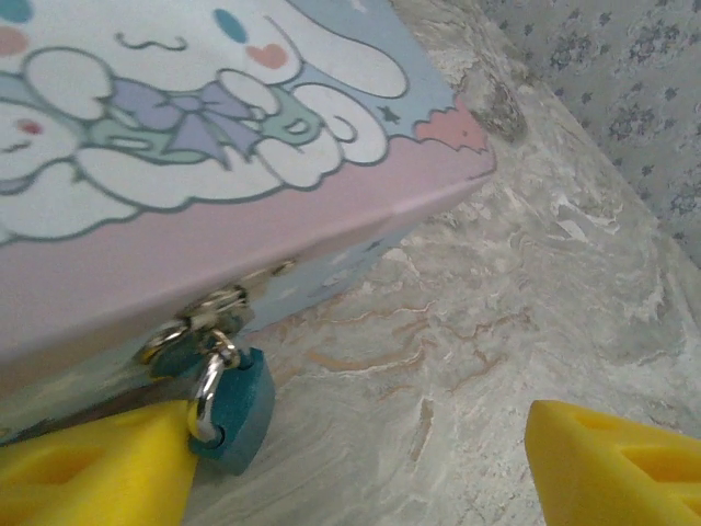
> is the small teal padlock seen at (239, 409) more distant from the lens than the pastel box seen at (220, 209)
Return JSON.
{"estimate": true}
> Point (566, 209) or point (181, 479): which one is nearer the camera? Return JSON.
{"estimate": "point (181, 479)"}
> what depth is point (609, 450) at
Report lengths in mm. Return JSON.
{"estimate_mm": 66}
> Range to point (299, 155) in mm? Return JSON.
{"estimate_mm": 74}
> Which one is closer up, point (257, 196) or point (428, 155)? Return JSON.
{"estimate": "point (257, 196)"}
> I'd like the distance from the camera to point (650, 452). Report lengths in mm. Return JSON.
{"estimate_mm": 68}
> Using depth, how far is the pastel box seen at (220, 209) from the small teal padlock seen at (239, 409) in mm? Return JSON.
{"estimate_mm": 47}
